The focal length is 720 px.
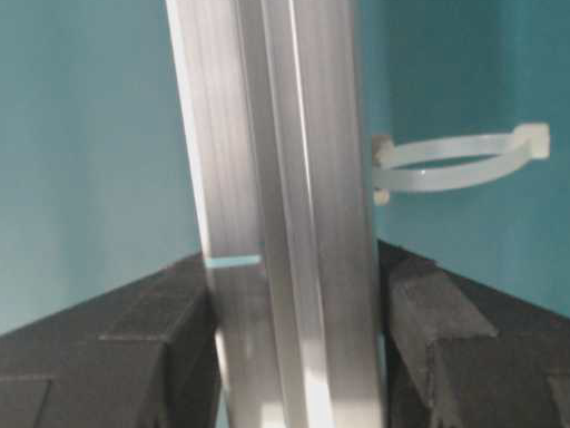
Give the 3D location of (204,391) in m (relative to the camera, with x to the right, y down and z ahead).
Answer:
(-0.014, 0.031, 0.126)

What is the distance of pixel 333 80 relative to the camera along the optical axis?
0.12 metres

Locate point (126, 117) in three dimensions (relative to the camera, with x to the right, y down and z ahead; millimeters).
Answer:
(-70, -43, 322)

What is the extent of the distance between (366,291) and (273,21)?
0.05 metres

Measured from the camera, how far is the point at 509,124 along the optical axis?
321 mm

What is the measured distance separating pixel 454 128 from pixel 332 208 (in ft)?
0.69

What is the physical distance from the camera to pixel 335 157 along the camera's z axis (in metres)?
0.12

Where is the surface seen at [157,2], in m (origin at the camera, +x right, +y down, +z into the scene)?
(-0.054, -0.089, 0.306)

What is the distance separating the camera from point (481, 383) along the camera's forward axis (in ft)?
0.26

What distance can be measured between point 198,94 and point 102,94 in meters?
0.21

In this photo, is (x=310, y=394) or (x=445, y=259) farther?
(x=445, y=259)

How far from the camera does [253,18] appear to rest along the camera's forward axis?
0.391 ft

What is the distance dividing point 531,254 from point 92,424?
295 millimetres

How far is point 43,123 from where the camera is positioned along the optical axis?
32.1 cm

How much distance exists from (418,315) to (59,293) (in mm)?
272

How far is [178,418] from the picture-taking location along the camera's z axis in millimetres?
119

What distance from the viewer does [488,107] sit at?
1.046 feet

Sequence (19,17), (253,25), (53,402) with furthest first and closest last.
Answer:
1. (19,17)
2. (253,25)
3. (53,402)

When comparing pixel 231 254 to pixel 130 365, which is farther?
pixel 231 254

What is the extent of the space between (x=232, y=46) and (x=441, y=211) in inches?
9.15

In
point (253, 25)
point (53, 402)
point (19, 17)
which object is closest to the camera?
point (53, 402)

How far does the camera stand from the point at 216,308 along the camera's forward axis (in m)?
0.13

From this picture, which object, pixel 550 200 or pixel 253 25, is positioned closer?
pixel 253 25
